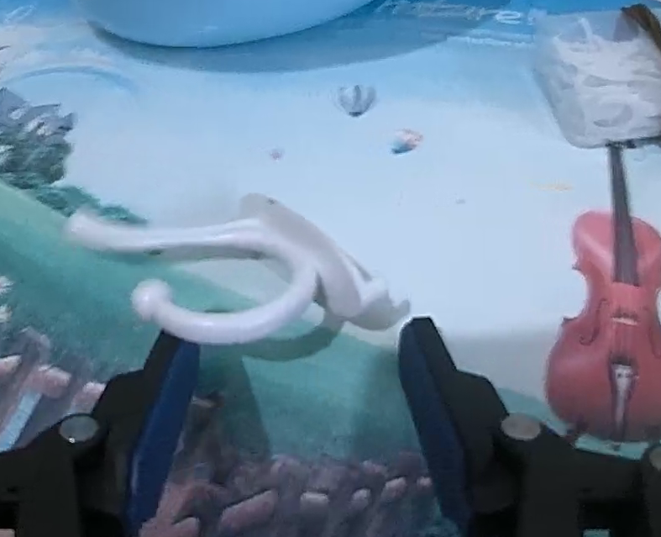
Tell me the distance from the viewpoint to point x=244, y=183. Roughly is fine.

That's 7 inches.

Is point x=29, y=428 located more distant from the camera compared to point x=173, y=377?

Yes

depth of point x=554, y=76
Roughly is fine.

Estimated at 7 inches.

